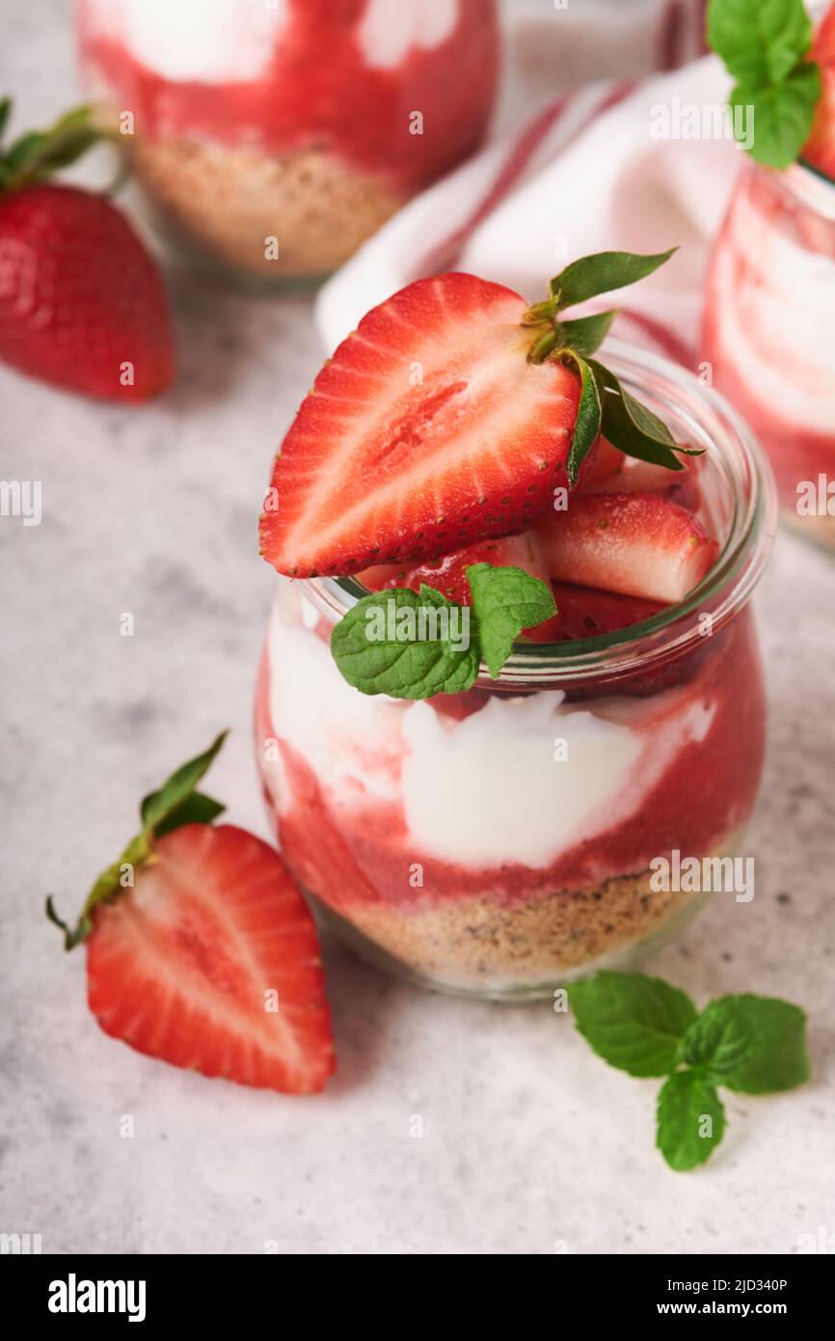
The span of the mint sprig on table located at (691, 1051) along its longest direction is 3.9 cm.
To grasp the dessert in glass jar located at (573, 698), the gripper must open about 7.0 cm.
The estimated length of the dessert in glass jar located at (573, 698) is 10.2 cm.
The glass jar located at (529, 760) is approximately 8.8 cm in width.
